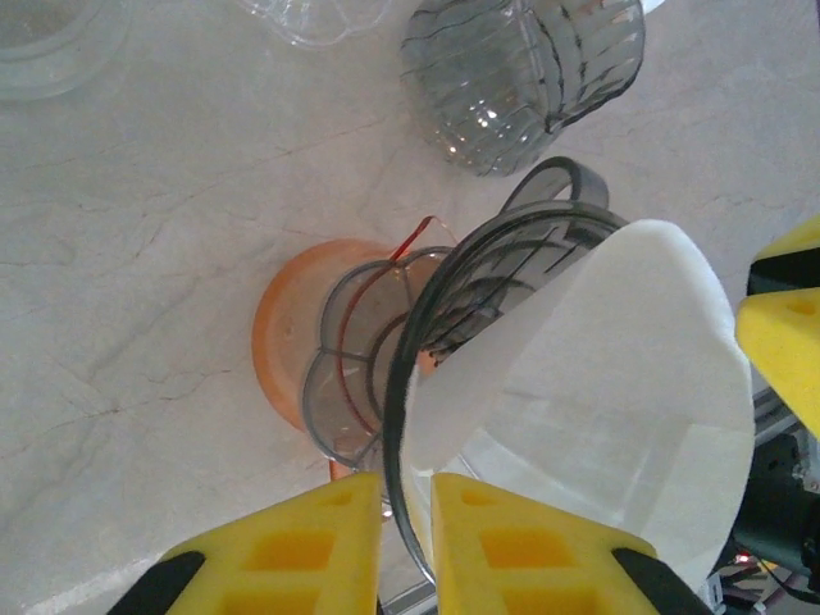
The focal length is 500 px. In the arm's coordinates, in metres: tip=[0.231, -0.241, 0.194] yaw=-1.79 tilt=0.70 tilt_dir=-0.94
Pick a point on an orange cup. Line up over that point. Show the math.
Orange cup: at (288, 346)
Where the gripper would land: (390, 489)
Gap right in the image ≈ 0.026 m (as if seen from straight overhead; perspective puts the point's pixel left of the landing spot)
Gap up in the image ≈ 0.024 m
Image right, in the arm's axes = (cos(yaw), sin(yaw)) = (cos(-1.79), sin(-1.79)) = (-0.217, -0.976)
Image up, in the arm's axes = (-sin(yaw), cos(yaw)) = (0.976, -0.217)
Move = gap right × image right + gap up × image up = 0.026 × (-0.217, -0.976) + 0.024 × (0.976, -0.217) = (0.018, -0.031) m
Goal = tip + move = (0.231, -0.241) + (0.018, -0.031) = (0.249, -0.272) m
Length of the move = √(0.018² + (-0.031)²) = 0.036 m
Already lined up (within 0.02 m)? 0.036 ≥ 0.02, so no
